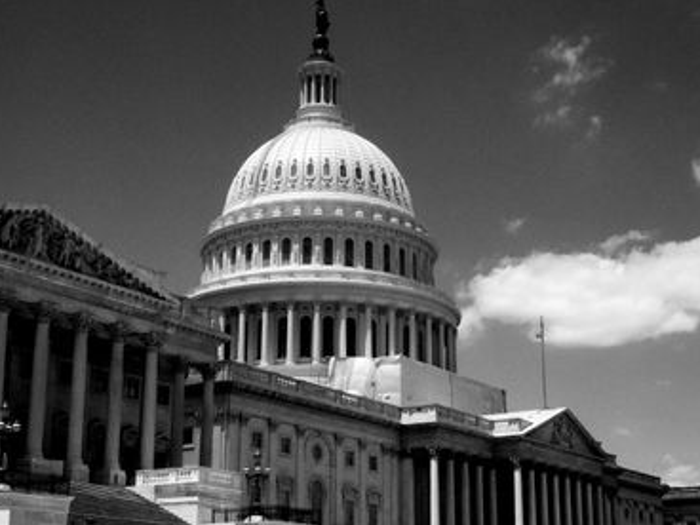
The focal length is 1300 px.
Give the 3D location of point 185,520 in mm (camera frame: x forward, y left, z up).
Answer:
(70095, 8860, -13880)

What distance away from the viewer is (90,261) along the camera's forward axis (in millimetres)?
74711

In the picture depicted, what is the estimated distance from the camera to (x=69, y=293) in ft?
238

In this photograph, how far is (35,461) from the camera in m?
67.6

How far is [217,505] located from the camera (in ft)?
238

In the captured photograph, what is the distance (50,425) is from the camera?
250ft

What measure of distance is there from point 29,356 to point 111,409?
5.64 metres

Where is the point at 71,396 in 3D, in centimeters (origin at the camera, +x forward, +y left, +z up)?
(7307, 1565, -753)

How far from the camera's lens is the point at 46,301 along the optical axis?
232 ft

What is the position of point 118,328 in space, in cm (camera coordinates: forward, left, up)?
(7561, 1343, -382)

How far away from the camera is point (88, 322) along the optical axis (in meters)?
73.2

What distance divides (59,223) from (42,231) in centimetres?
135

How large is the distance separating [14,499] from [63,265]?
23.2m

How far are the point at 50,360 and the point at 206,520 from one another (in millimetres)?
13958

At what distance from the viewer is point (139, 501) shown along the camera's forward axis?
69217 millimetres

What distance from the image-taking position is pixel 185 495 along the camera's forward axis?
71.8 meters

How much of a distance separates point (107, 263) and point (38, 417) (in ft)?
35.7

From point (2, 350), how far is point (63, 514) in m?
16.6
